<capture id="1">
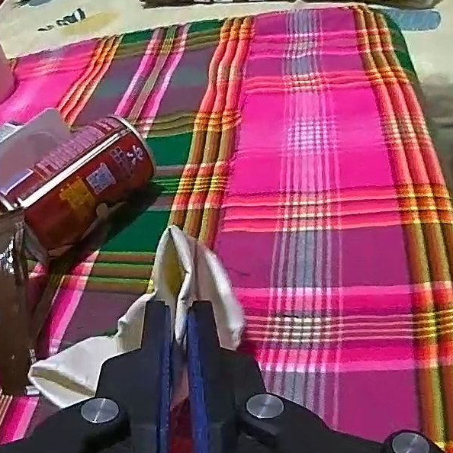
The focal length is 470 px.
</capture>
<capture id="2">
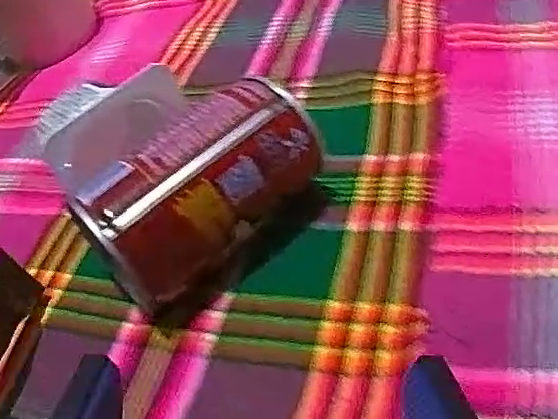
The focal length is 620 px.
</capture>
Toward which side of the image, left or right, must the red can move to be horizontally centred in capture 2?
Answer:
right
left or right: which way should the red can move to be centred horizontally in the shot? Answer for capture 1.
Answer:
right
